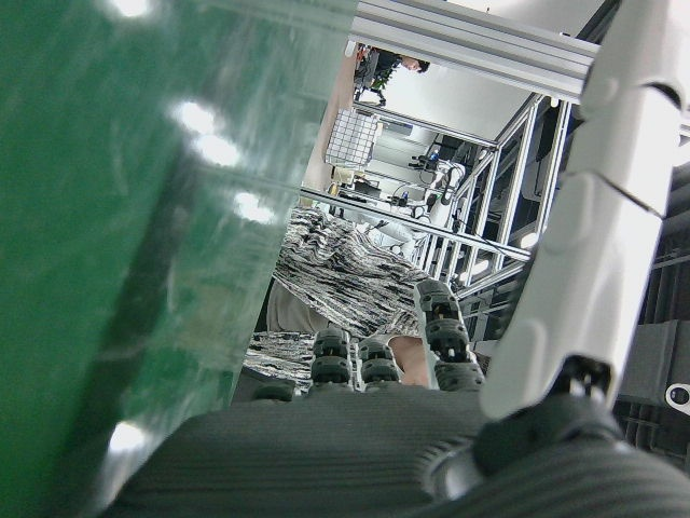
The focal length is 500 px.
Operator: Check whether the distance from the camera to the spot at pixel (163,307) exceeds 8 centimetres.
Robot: yes
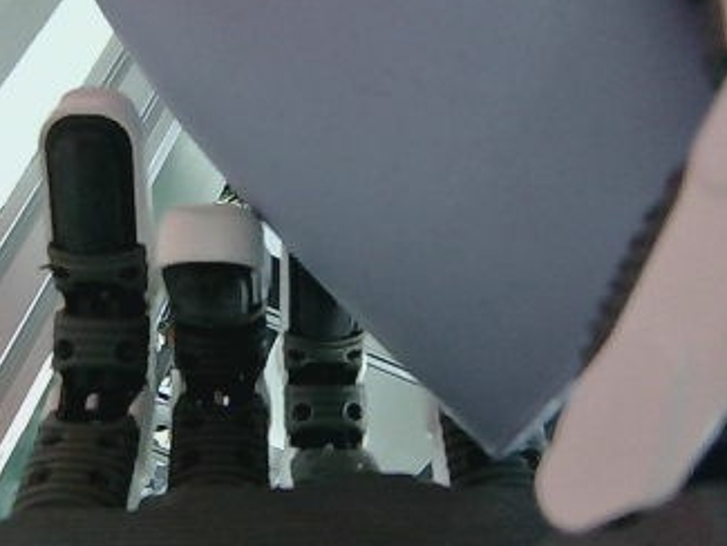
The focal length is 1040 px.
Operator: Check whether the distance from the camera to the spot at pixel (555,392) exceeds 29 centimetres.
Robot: no
